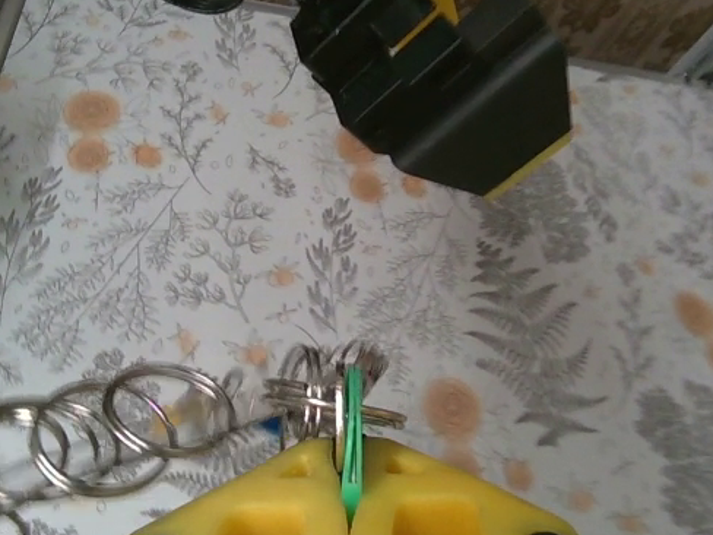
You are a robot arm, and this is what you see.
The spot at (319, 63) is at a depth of 7.0 inches.
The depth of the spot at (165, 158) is 16.0 inches.
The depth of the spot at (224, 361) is 13.7 inches.
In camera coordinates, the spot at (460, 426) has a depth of 14.6 inches.
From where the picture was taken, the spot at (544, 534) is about 2.5 inches away.
